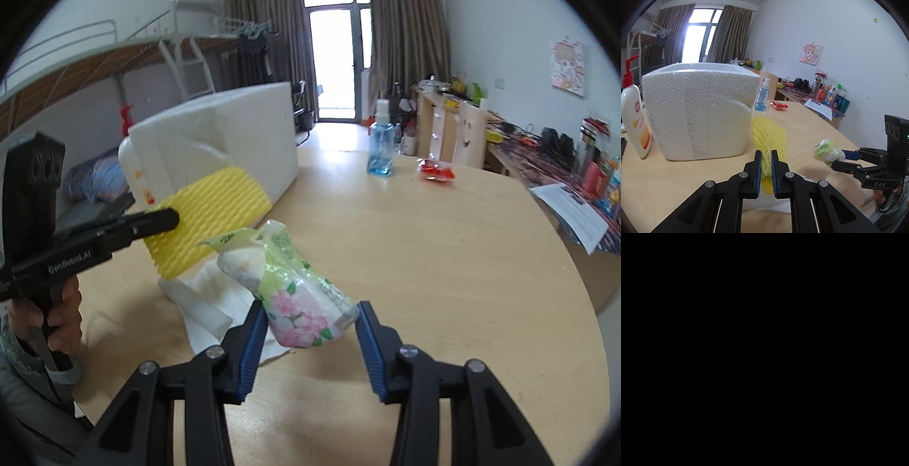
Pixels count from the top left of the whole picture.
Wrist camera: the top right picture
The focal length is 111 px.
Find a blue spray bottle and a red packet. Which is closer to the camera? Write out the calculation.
Blue spray bottle: at (762, 96), depth ≈ 40.5 cm
Red packet: at (779, 105), depth ≈ 47.7 cm
Comparison: 40.5 < 47.7
Closer: blue spray bottle
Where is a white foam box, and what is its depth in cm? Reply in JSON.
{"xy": [698, 111], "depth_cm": 12.9}
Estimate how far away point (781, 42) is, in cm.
158.1
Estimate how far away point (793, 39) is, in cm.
133.8
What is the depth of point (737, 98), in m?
0.148
